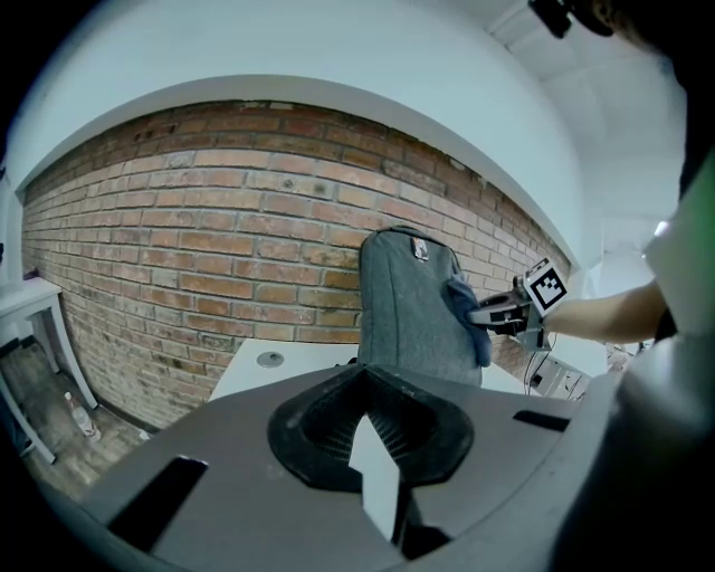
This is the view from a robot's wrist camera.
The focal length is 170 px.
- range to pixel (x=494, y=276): 65.9 cm.
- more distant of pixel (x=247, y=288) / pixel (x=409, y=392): Pixel (x=247, y=288).
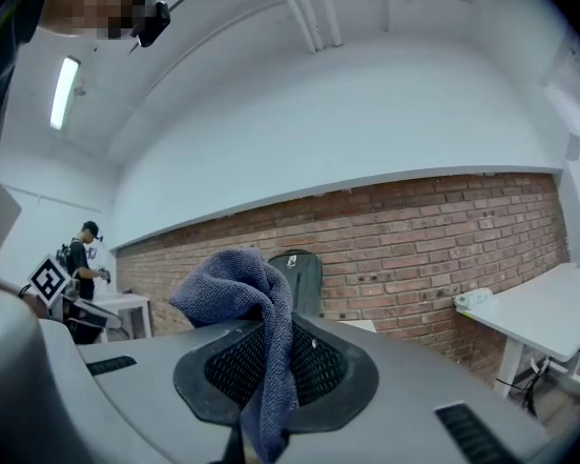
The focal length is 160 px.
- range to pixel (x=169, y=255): 126.4 cm.
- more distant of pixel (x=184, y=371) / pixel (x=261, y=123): Pixel (x=261, y=123).
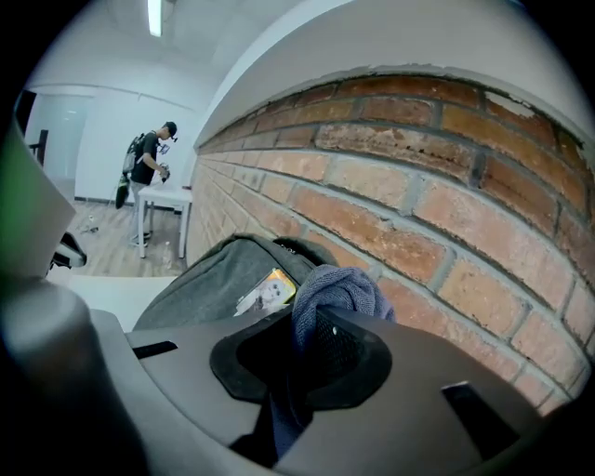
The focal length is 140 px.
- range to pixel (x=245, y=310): 13.9 cm.
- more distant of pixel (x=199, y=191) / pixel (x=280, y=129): Pixel (x=199, y=191).
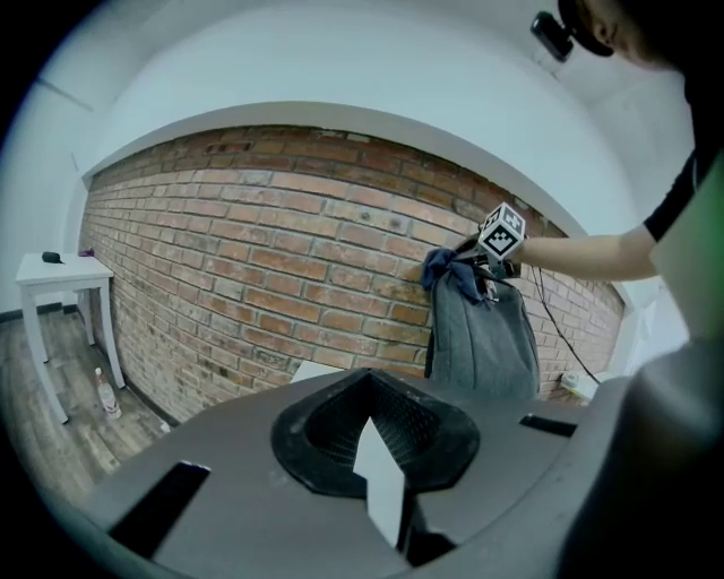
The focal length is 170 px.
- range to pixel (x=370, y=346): 47.3 cm.
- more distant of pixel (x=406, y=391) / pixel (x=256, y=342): Pixel (x=256, y=342).
